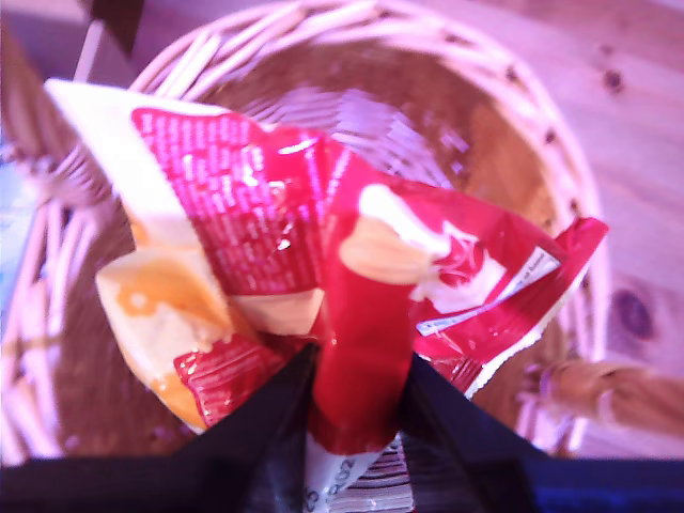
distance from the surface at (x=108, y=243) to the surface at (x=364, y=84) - 0.122 metres
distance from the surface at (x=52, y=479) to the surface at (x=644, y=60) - 0.384 metres
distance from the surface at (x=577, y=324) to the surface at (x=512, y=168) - 0.069 metres
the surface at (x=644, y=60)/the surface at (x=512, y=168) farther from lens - the surface at (x=644, y=60)
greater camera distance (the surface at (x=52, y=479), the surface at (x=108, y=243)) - the surface at (x=108, y=243)
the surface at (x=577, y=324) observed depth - 0.153 metres
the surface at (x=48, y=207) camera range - 0.152 metres
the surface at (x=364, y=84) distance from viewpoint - 0.211 metres
